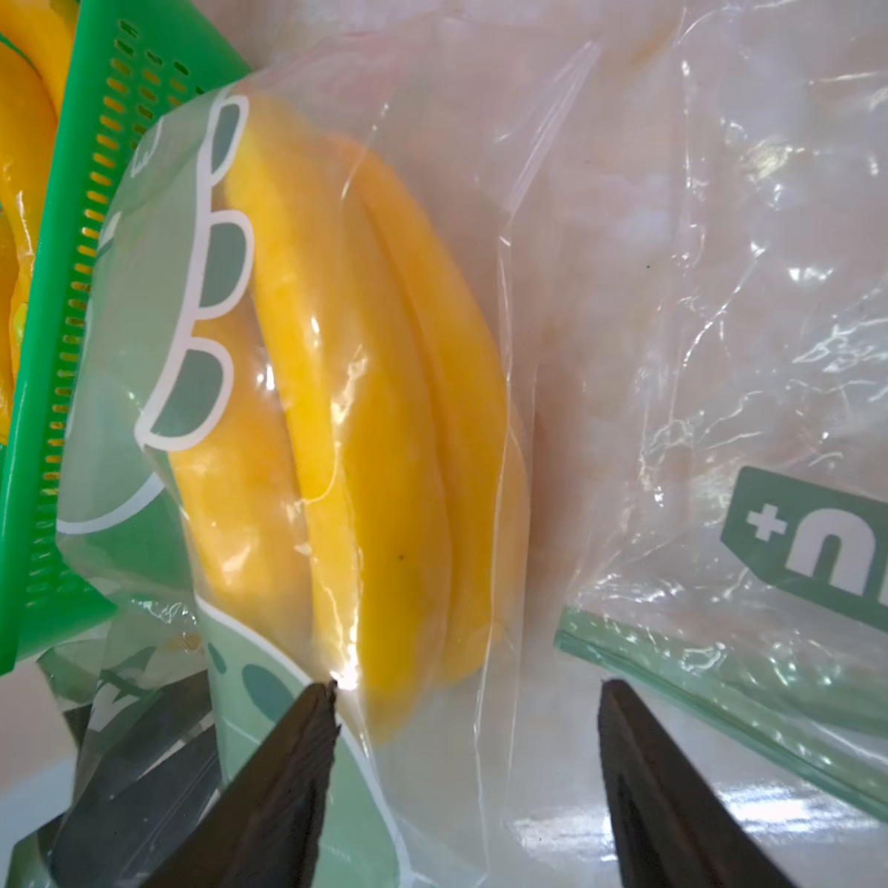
[request] From the tips of the fingers, how far forward along the approach axis is the banana at [361, 431], in centimetres?
[reply] 3.5
[request] Compute the distance along the gripper's forward axis from the finger tips to the basket at [47, 323]. I need it in centimetres.
[reply] 13.3
[request] Before grasping the banana at [361, 431], should you move the gripper right? Return a boolean.
[reply] False
[request] Compute the x-y correction (tool frame, no approach) needed to point the gripper at the basket at [47, 323]. I need it in centimetres.
[reply] left by 16.5 / up by 3.6
[request] how much up/down does the arm need to go, in the tool frame, to face the banana at [361, 431] straight on
I need it in centimetres.
[reply] up by 4.0
